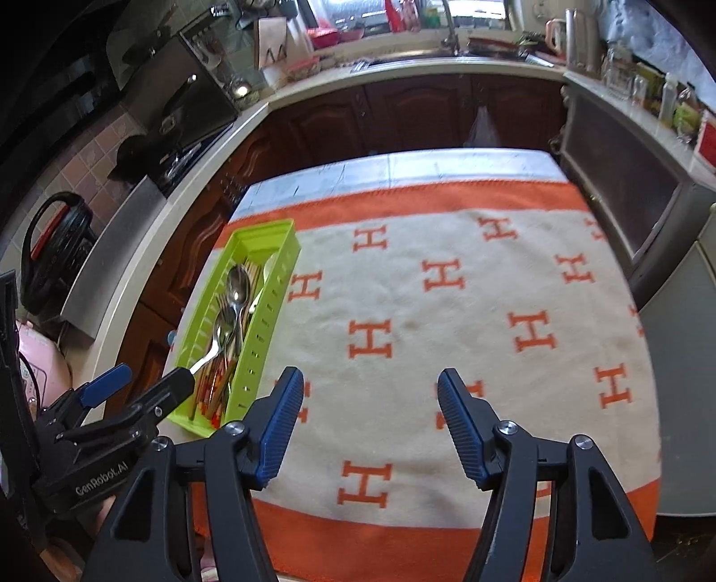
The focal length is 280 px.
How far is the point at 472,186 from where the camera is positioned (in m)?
0.386

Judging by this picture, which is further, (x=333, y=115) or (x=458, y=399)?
(x=333, y=115)

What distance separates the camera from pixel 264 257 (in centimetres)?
40.8

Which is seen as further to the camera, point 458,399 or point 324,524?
point 324,524

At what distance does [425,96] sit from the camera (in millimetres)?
728

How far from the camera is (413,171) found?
1.465 feet

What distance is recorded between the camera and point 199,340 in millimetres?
325

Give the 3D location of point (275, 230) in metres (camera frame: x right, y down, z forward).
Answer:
(-0.142, -0.116, 0.383)

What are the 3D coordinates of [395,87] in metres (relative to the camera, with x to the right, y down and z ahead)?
(0.085, -0.746, 0.708)

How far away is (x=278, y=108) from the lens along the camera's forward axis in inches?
30.53

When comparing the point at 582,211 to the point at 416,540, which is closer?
the point at 416,540

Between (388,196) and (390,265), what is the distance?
14.4cm

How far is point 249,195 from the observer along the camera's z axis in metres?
0.555

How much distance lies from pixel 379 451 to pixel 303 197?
1.458ft

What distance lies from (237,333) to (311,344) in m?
0.107

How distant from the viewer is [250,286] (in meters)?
0.371

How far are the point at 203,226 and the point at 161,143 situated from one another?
33.9 cm

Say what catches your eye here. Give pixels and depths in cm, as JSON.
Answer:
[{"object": "orange-and-cream cloth", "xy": [448, 340], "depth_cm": 27.4}]
